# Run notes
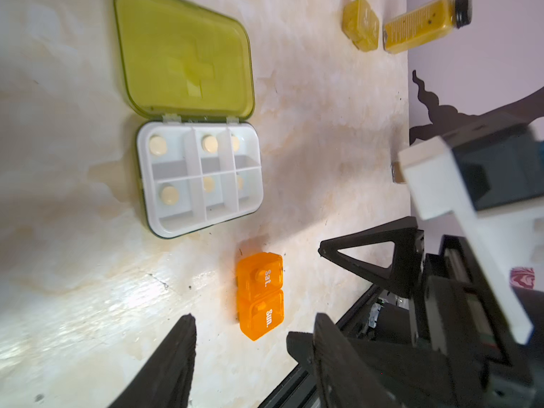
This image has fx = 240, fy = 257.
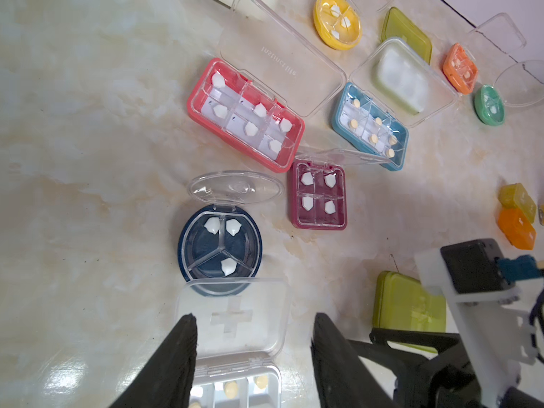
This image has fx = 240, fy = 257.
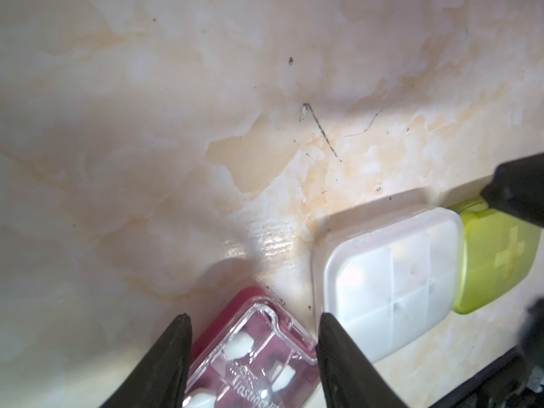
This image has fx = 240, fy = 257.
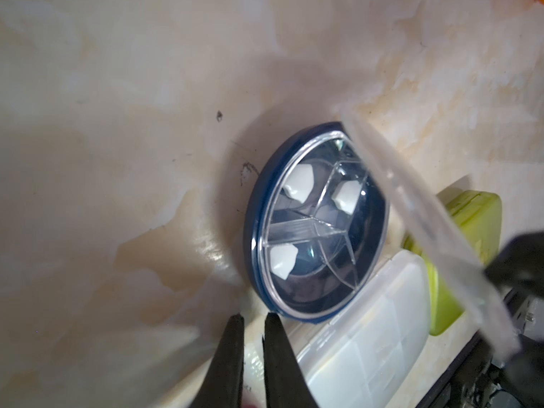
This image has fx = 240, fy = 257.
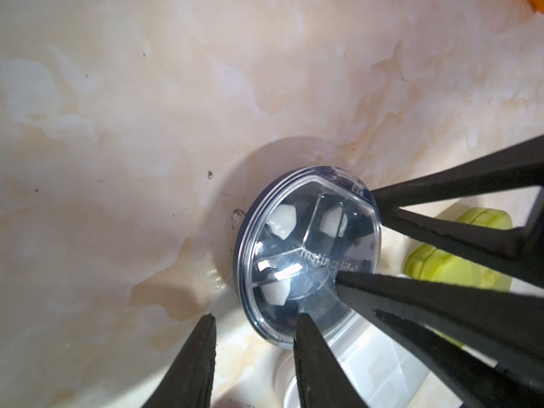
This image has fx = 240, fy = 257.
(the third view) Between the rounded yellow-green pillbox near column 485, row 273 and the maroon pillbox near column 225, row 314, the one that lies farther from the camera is the rounded yellow-green pillbox.
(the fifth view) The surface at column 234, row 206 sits 102 mm from the camera.
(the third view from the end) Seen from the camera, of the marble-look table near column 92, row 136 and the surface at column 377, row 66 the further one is the surface at column 377, row 66.
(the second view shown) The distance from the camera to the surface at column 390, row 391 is 280 mm.
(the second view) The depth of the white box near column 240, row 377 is 203 mm.
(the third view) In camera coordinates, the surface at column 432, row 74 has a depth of 148 mm.
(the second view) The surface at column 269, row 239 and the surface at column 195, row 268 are 78 mm apart.
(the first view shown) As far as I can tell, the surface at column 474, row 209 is 116 mm from the camera.
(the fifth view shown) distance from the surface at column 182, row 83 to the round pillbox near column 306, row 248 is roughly 81 mm
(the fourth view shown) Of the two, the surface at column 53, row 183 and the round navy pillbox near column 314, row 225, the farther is the round navy pillbox near column 314, row 225.
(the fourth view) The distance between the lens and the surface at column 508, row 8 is 191 mm.
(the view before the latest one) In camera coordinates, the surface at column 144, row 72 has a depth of 63 mm.
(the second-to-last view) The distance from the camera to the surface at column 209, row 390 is 61 mm.
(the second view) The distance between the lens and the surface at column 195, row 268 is 191 mm.
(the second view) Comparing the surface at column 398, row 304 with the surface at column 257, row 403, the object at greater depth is the surface at column 398, row 304.
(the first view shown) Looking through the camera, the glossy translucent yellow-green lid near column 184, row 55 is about 158 mm away.
